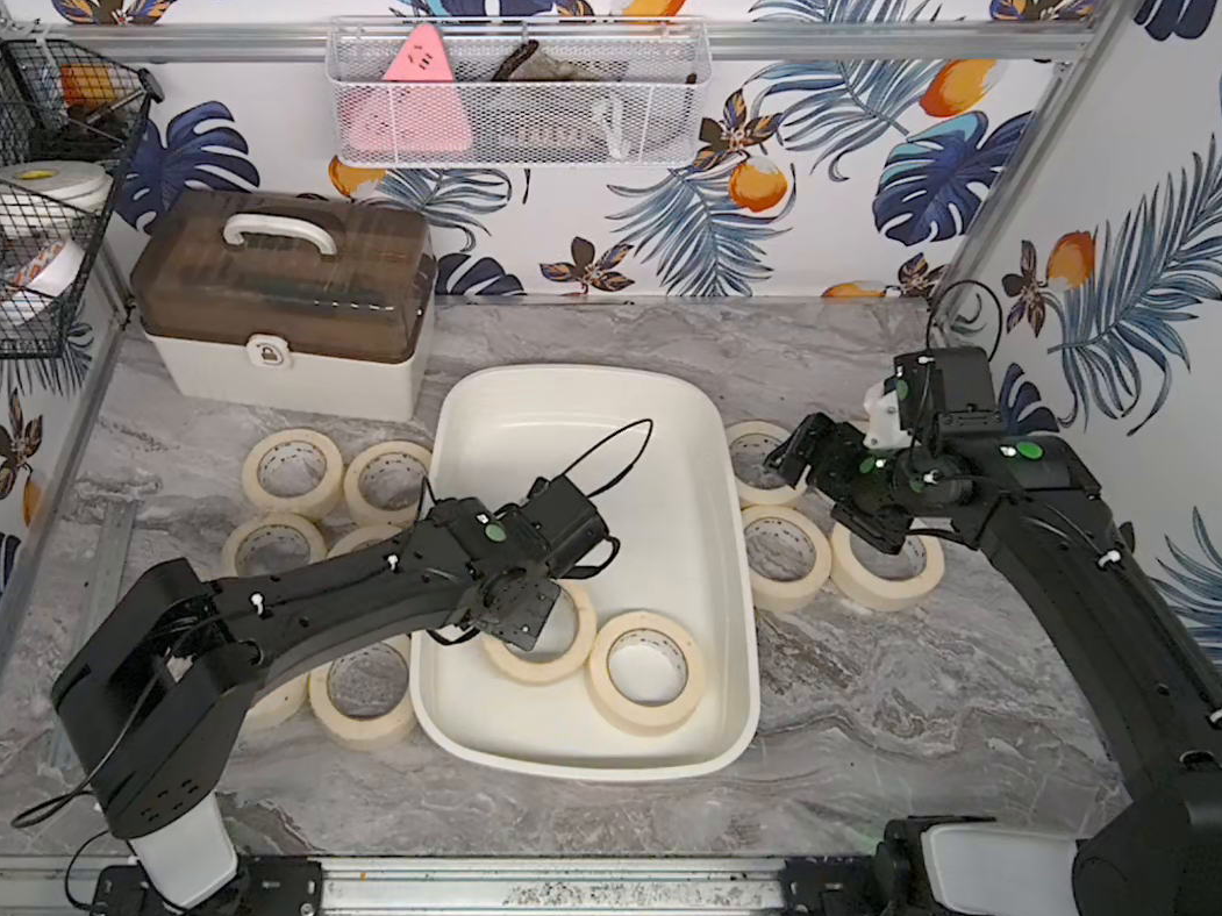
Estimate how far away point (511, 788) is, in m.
0.829
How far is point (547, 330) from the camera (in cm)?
121.8
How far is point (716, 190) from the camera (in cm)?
111.9
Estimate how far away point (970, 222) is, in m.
1.162
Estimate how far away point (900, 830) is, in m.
0.689
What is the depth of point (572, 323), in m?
1.215
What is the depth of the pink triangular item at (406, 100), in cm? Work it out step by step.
Edge pixels: (406, 42), (406, 158)
True size ~ 11.7 cm
Size in the image = 158 - 42 = 116 px
Focal length ~ 870 px
Depth = focal length * true size / size in the image = 870 * 11.7 / 116 = 87.8 cm
